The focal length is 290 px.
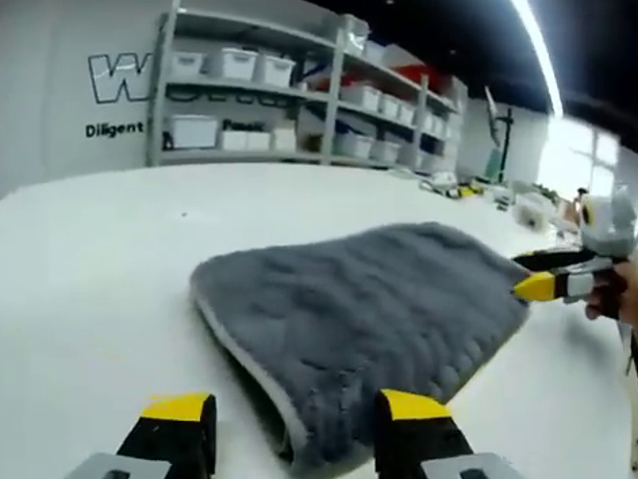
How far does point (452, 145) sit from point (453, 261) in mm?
4980

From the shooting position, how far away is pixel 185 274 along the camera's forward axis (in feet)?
0.792

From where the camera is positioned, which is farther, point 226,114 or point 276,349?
point 226,114

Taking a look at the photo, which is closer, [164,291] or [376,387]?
[376,387]

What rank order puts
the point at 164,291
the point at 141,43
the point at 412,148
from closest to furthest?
the point at 164,291 < the point at 141,43 < the point at 412,148

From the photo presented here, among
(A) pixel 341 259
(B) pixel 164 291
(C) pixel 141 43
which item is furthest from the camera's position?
(C) pixel 141 43

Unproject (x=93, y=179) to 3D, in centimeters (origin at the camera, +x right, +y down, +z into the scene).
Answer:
(-63.7, -19.4, 62.7)

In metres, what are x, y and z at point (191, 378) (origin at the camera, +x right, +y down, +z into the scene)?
(-0.071, 0.077, 0.136)

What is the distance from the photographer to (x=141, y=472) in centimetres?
4.7

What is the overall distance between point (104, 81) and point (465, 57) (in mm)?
4828

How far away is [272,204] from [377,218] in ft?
0.638

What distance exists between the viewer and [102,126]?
180.4cm

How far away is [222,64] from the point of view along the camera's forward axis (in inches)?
69.24

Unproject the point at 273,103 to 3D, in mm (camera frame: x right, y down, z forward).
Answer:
(-456, -1484, 2846)

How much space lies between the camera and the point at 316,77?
300.8 centimetres

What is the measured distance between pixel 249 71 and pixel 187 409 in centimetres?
233.1

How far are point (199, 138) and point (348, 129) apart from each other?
85.04 inches

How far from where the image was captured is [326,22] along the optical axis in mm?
2557

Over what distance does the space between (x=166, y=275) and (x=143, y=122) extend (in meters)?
2.546

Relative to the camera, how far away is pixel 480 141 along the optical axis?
4.904m

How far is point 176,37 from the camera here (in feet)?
6.156

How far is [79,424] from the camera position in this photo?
0.082 meters

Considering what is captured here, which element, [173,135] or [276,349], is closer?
[276,349]
